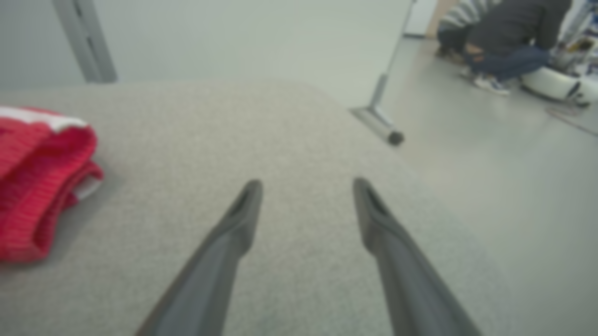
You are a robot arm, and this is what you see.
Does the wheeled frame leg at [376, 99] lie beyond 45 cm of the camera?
yes

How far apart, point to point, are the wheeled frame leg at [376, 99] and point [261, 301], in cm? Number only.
104.1

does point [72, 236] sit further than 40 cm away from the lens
no

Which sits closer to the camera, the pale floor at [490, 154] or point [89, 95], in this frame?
point [89, 95]

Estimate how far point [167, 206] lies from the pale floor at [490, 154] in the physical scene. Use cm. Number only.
142.0

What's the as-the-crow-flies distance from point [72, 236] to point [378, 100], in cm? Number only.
108.3

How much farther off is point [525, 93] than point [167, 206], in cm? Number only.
172.0

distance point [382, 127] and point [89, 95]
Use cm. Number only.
105.1

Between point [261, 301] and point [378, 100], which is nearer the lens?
point [261, 301]

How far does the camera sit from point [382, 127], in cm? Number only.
109.0

